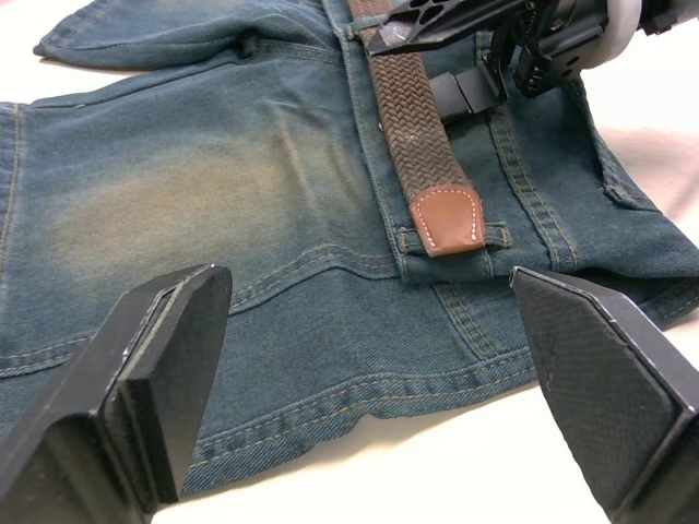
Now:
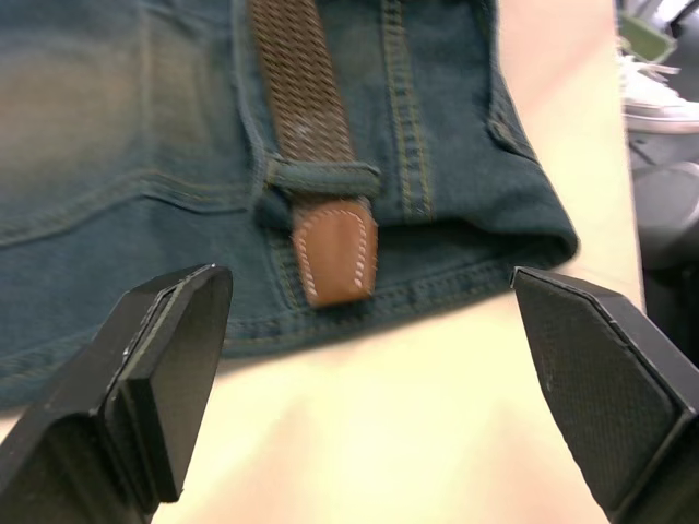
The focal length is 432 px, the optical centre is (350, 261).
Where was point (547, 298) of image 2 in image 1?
on the gripper
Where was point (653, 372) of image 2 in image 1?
on the gripper
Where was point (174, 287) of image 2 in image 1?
on the gripper
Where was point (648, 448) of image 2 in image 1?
on the gripper
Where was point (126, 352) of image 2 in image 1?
on the gripper
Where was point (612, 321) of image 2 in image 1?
on the gripper
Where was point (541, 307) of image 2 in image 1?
on the gripper
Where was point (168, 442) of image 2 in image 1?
on the gripper
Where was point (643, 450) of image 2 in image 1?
on the gripper
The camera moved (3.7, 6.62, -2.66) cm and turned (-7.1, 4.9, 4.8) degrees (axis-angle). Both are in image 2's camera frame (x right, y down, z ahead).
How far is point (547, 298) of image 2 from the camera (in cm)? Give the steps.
Same point in image 1: it moves with the camera, so can't triangulate
Depth ≈ 8.6 cm
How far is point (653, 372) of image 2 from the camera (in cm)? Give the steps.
Same point in image 1: it moves with the camera, so can't triangulate
Depth ≈ 6.0 cm
